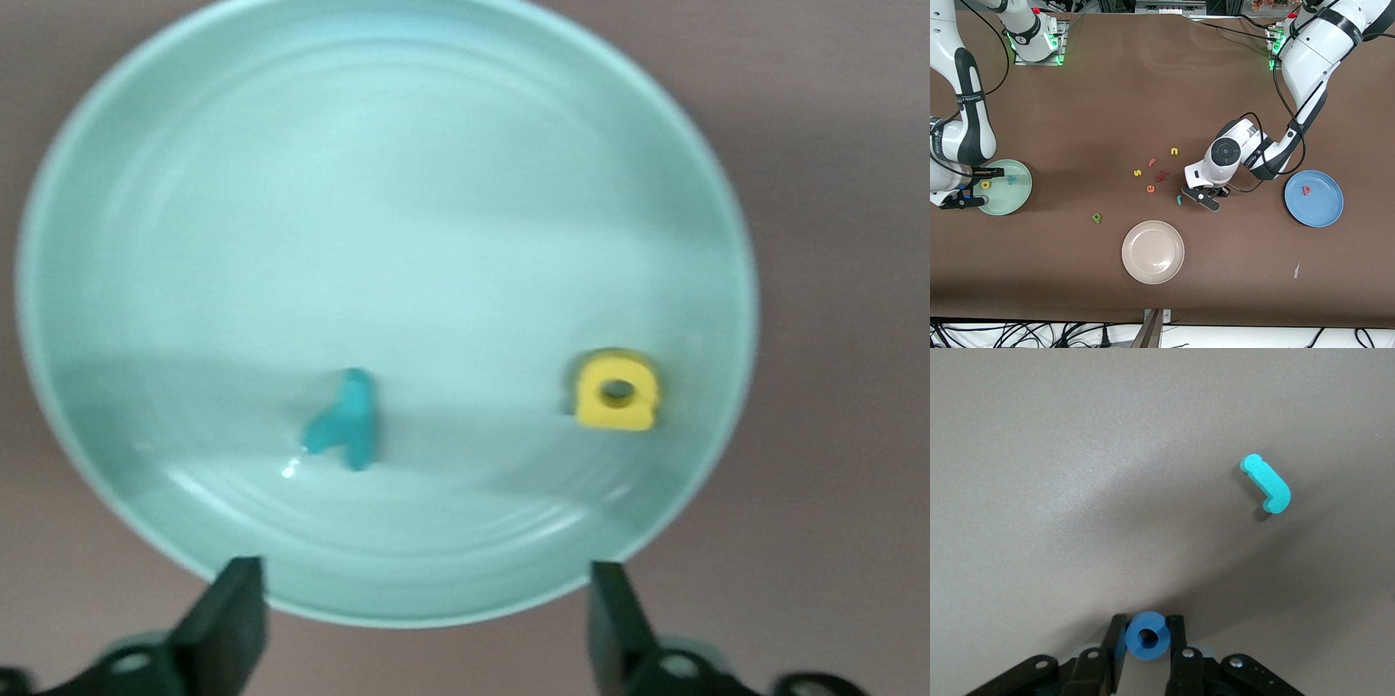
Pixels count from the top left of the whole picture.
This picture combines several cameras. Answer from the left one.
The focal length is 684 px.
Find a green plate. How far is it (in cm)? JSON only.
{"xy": [384, 127], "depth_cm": 18.0}
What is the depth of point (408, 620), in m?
0.23
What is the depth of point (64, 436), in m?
0.19
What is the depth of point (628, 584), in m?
0.14
